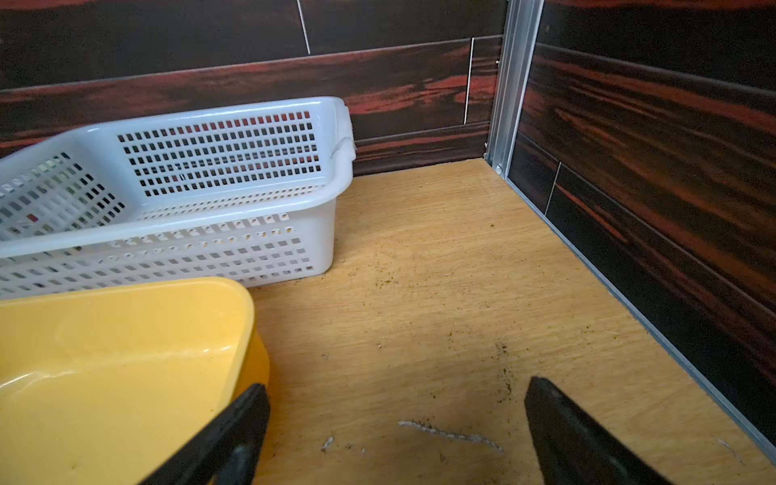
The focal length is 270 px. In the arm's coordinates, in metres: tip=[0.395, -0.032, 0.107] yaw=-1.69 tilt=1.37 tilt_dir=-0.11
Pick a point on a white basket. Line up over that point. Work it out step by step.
White basket: at (206, 192)
Where the gripper would land: (405, 480)
Error right in the image ≈ -0.280 m
Error up in the image ≈ 0.307 m
Image right, in the arm's axes = (cos(yaw), sin(yaw)) = (cos(-1.69), sin(-1.69)) = (-0.119, -0.993)
Image up, in the arm's axes = (-sin(yaw), cos(yaw)) = (0.993, -0.119)
Move = error right · image right + error up · image up = -0.280 · (-0.119, -0.993) + 0.307 · (0.993, -0.119) = (0.338, 0.242) m
New position = tip + move = (0.395, -0.032) + (0.338, 0.242) = (0.733, 0.210) m
Distance to move = √(0.338² + 0.242²) = 0.416 m
Lined up before moving (within 0.02 m)? 0.416 ≥ 0.02, so no
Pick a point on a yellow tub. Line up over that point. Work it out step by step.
Yellow tub: at (122, 362)
Where the gripper would land: (405, 480)
Error right in the image ≈ -0.222 m
Error up in the image ≈ 0.069 m
Image right, in the arm's axes = (cos(yaw), sin(yaw)) = (cos(-1.69), sin(-1.69)) = (-0.119, -0.993)
Image up, in the arm's axes = (-sin(yaw), cos(yaw)) = (0.993, -0.119)
Move = error right · image right + error up · image up = -0.222 · (-0.119, -0.993) + 0.069 · (0.993, -0.119) = (0.095, 0.212) m
New position = tip + move = (0.395, -0.032) + (0.095, 0.212) = (0.490, 0.180) m
Distance to move = √(0.095² + 0.212²) = 0.232 m
Lined up before moving (within 0.02 m)? 0.232 ≥ 0.02, so no
